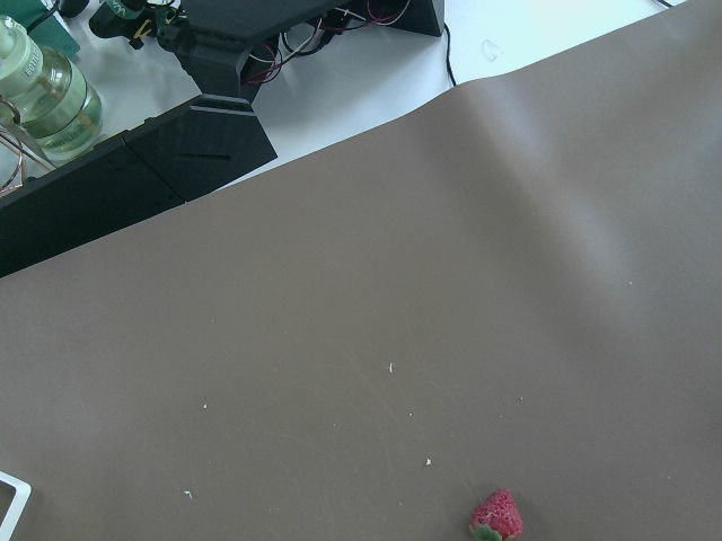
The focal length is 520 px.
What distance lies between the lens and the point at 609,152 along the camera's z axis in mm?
427

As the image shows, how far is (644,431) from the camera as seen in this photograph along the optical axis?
1.181 ft

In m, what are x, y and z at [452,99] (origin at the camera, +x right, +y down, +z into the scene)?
(0.079, -0.149, 0.451)

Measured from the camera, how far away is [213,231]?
1.473 ft

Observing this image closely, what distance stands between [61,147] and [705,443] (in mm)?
666

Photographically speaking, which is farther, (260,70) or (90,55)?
(90,55)

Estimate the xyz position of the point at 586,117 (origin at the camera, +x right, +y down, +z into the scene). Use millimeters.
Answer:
(188, -131, 439)

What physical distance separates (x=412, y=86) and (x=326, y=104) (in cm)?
9.9

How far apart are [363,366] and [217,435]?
0.399ft

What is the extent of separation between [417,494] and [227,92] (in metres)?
0.410

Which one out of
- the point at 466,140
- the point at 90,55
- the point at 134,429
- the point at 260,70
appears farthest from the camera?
the point at 90,55

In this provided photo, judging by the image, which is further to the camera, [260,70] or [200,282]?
[260,70]

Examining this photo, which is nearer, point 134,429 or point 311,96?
point 134,429

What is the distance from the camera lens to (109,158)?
43.5 cm

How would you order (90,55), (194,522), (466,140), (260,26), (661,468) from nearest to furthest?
1. (661,468)
2. (194,522)
3. (466,140)
4. (260,26)
5. (90,55)

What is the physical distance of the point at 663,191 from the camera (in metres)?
0.411

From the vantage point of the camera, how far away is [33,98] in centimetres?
53.8

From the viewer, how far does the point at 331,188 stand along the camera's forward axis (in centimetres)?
44.8

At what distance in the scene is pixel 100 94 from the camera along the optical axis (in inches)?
25.35

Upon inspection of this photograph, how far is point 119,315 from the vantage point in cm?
43.6

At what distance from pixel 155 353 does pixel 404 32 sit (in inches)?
17.88

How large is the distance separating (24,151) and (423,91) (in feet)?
1.441

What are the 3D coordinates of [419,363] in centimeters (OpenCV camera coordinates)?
(4.3, 6.8, 39.3)
